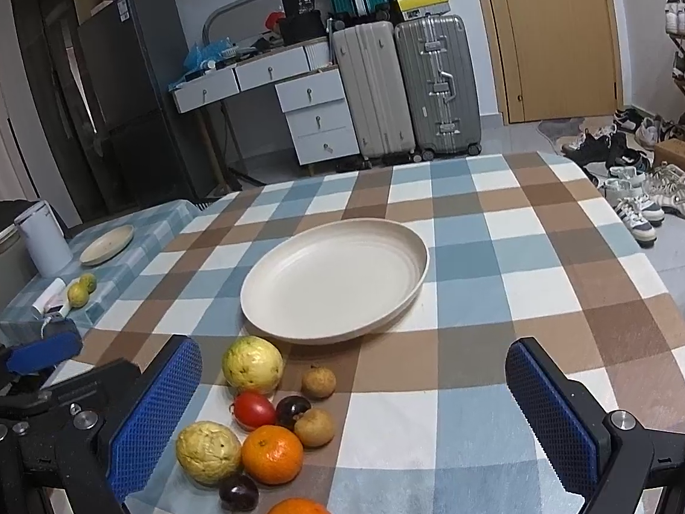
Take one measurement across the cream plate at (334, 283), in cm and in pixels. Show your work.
Real span ≈ 19.4 cm
Opposite edges: (242, 309), (428, 255)
Span in pixels = √((428 - 242)² + (309 - 255)²) = 194 px
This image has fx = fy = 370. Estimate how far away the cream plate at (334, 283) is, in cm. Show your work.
Distance from the camera = focal length × real span / span in pixels = 370 × 19.4 / 194 = 37.0 cm
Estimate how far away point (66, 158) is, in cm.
221.4
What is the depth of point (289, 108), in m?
1.841
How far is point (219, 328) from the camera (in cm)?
37.3
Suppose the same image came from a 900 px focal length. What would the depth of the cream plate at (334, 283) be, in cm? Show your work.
Distance from the camera = focal length × real span / span in pixels = 900 × 19.4 / 194 = 90.0 cm
